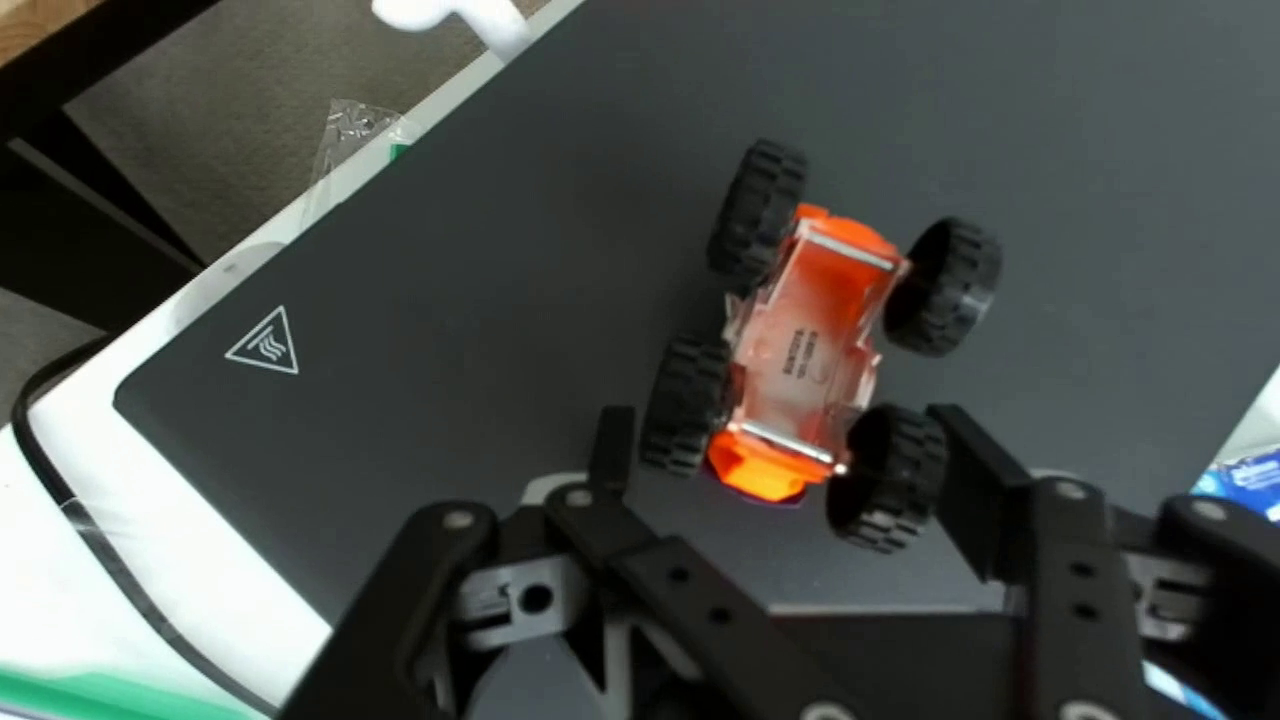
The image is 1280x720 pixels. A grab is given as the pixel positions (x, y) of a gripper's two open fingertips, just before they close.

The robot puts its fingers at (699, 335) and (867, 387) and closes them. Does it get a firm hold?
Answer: No

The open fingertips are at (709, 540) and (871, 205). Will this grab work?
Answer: Yes

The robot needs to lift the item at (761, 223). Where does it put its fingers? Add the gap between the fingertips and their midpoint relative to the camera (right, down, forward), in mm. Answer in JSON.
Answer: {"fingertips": [[627, 301], [938, 421]], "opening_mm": 72, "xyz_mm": [30, -1, 158]}

